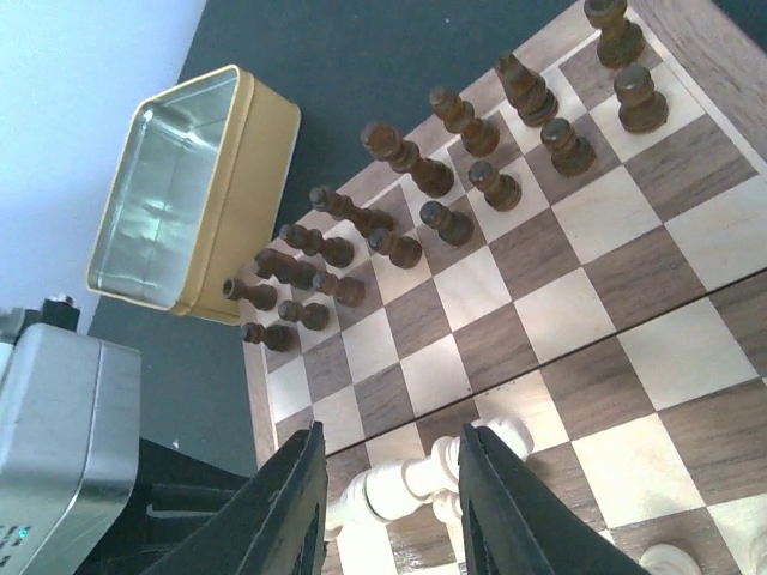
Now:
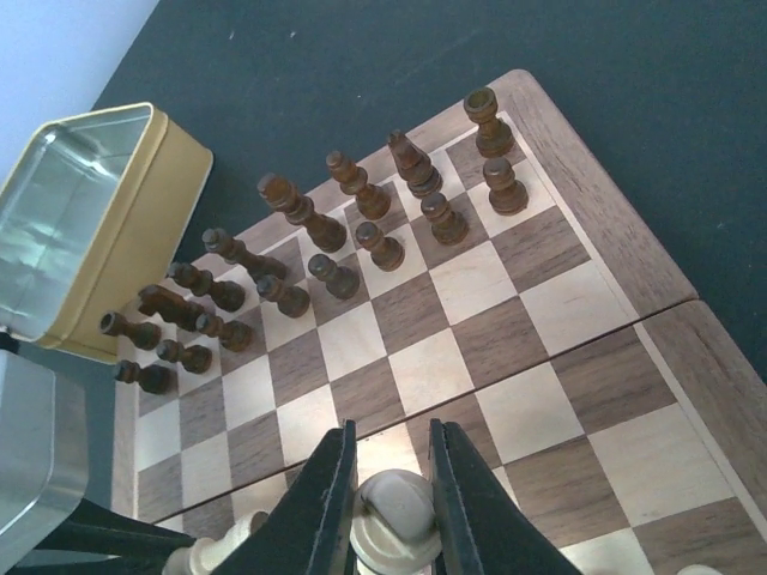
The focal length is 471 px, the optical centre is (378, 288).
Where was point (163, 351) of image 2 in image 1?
[285, 312]
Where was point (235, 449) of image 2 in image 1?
[363, 401]
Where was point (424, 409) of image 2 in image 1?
[560, 355]
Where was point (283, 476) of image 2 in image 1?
[414, 425]
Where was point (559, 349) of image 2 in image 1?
[719, 282]
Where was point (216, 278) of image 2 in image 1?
[324, 235]
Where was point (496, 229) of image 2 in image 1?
[630, 151]
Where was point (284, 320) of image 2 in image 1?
[397, 272]
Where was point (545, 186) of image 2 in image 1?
[690, 92]
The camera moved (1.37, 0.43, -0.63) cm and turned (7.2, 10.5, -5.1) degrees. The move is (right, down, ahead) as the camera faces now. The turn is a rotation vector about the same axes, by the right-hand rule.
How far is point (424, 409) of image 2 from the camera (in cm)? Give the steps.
In image 1: (560, 355)
Lens distortion: small
Without the rotation = (560, 355) rotated by (-7.2, -10.5, 5.1) degrees = (461, 424)
Disparity in x = 461 - 424 = 37 px
Pixels from centre = 461 - 378 = 83 px
Depth = (focal length × move right - pixels from centre × move ahead) / disparity = (471 × 1.37 - 83 × (-0.63)) / 37 = (645.27 - (-52.29)) / 37 = 697.56 / 37 = 18.9 cm
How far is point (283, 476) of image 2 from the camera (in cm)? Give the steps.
In image 1: (414, 425)
Lens distortion: small
Without the rotation = (414, 425) rotated by (-7.2, -10.5, 5.1) degrees = (311, 492)
Disparity in x = 311 - 283 = 28 px
Pixels from centre = 311 - 378 = -67 px
Depth = (focal length × move right - pixels from centre × move ahead) / disparity = (471 × 1.37 - (-67) × (-0.63)) / 28 = (645.27 - 42.21) / 28 = 603.06 / 28 = 21.5 cm
